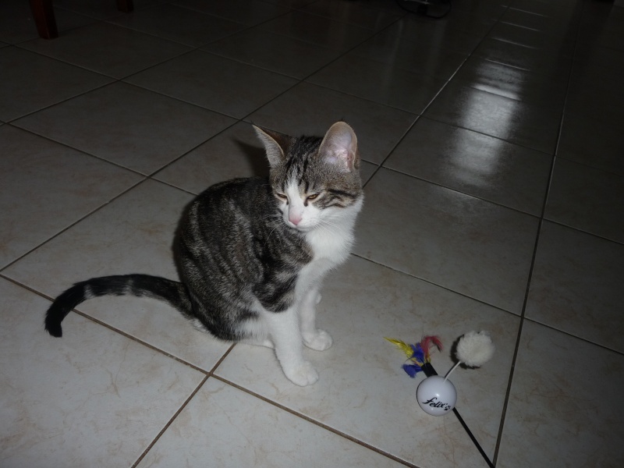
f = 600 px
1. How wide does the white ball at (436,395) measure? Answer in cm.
4.3 cm.
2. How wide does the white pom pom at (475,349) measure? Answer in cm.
4.1 cm.
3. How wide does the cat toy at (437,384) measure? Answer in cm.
9.7 cm.
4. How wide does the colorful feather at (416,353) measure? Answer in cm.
5.0 cm.
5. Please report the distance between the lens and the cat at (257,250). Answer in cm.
61.2 cm.
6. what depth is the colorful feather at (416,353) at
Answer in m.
0.681 m.
